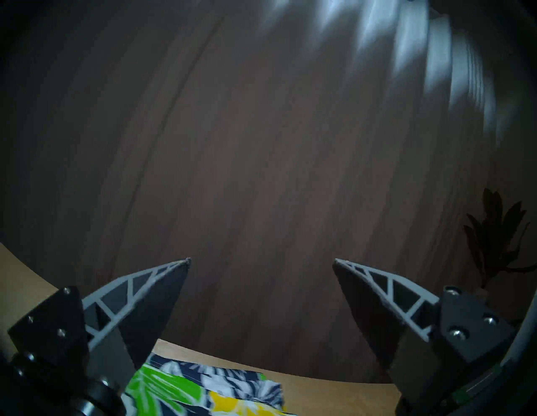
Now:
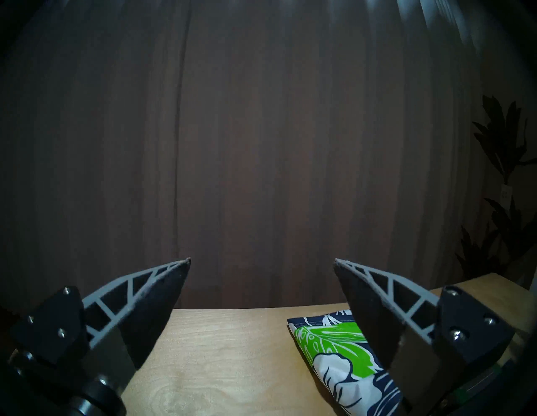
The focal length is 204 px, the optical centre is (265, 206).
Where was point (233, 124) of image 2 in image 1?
[215, 139]
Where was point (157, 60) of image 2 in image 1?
[168, 57]
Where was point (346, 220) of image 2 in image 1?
[297, 270]
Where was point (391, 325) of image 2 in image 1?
on the gripper
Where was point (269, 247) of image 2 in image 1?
[210, 271]
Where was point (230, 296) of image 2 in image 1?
hidden
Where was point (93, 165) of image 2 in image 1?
[77, 132]
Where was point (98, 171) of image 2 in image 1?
[79, 138]
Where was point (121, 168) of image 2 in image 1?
[98, 144]
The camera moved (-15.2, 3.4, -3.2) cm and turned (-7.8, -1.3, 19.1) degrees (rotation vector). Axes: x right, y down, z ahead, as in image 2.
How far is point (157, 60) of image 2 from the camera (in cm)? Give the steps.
Same point in image 1: (168, 57)
Lens distortion: too large to triangulate
Depth by eye ≈ 71.3 cm
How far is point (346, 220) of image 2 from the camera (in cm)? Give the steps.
Same point in image 1: (297, 270)
Lens distortion: small
With the camera's turn undone = (297, 270) rotated by (7.8, 1.3, -19.1) degrees = (315, 227)
Disparity in x = 315 - 346 = -31 px
Pixels from centre = 315 - 265 = 50 px
Depth = (focal length × move right - pixels from centre × move ahead) / disparity = (204 × (-15.2) - 50 × (-3.2)) / (-31) = (-3100.8 - (-160)) / (-31) = -2940.8 / (-31) = 94.9 cm
